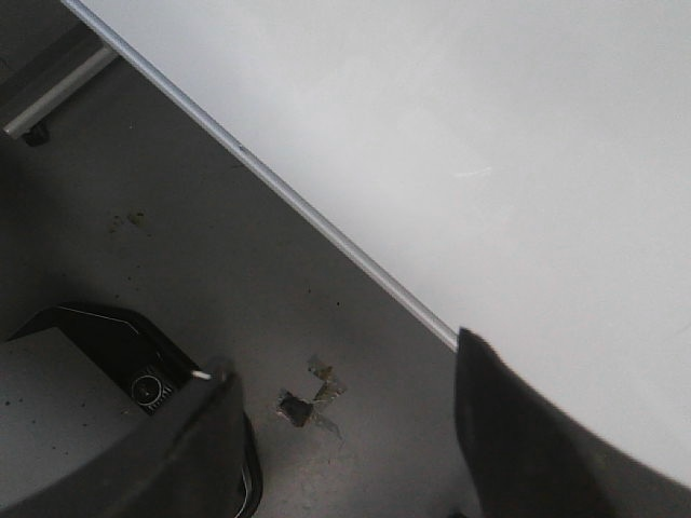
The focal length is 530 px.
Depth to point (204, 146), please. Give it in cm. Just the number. 120.0
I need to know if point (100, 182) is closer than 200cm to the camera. yes
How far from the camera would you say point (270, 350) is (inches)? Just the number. 43.2
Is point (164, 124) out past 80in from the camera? no
